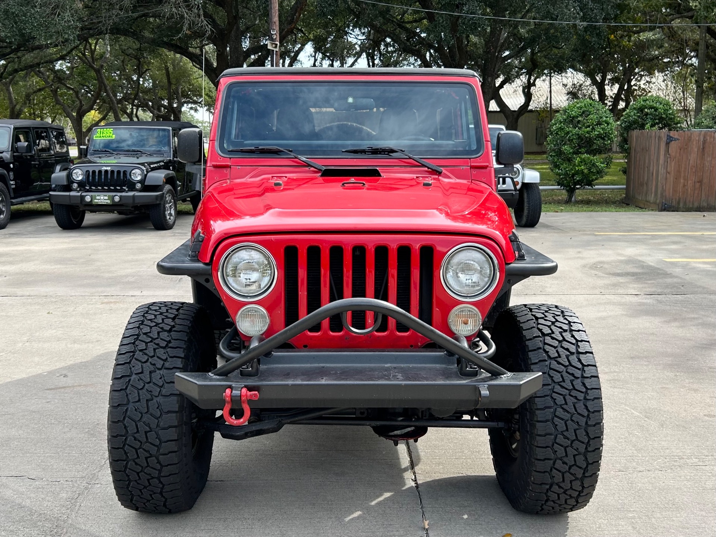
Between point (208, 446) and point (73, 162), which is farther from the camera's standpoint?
point (73, 162)

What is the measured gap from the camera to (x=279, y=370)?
2750mm

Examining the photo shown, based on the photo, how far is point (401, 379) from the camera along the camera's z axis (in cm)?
264

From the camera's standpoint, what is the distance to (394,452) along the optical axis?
153 inches

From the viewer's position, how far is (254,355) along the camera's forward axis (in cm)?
256

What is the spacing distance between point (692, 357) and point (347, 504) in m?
3.29

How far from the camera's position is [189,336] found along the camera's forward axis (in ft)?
10.2

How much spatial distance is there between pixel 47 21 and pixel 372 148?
1584cm

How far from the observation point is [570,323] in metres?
3.13

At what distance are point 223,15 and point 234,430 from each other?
23.2m

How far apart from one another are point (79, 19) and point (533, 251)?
18203 mm

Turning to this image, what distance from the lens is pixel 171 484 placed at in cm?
298

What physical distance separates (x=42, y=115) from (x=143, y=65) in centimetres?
1361

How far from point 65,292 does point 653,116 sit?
12907 mm

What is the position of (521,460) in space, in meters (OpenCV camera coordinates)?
(0.66, 0.78, 3.04)

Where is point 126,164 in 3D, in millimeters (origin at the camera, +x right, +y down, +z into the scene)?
(-3795, -1710, 12273)

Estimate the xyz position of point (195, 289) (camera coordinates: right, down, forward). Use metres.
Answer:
(-0.89, 0.12, 4.08)

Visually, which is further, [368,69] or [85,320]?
[85,320]

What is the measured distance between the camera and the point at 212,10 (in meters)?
24.1

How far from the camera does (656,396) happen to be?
4625 millimetres

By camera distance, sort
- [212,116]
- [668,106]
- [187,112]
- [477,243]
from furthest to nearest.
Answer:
[187,112] > [668,106] > [212,116] > [477,243]

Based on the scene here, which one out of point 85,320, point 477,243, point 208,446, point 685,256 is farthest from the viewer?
point 685,256

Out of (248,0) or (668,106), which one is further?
(248,0)
